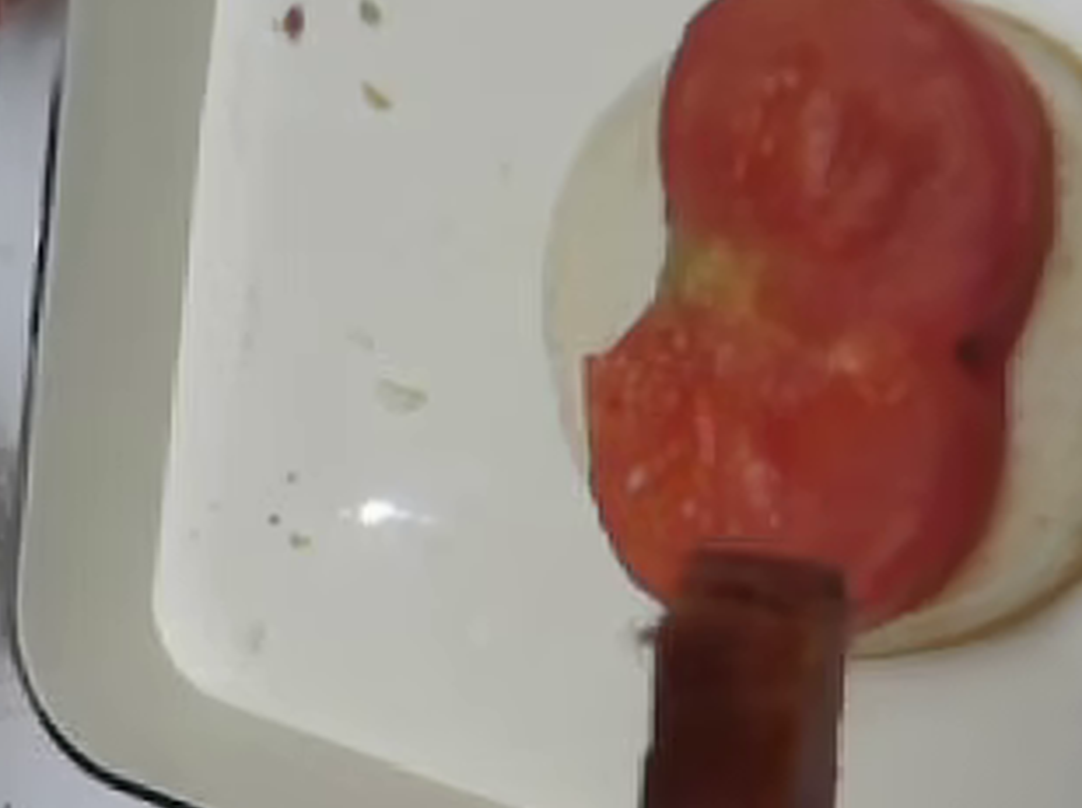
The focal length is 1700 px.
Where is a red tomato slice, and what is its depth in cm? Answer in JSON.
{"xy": [849, 456], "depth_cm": 22.6}
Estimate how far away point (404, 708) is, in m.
0.293
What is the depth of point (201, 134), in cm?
29.5
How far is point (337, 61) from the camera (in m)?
0.282
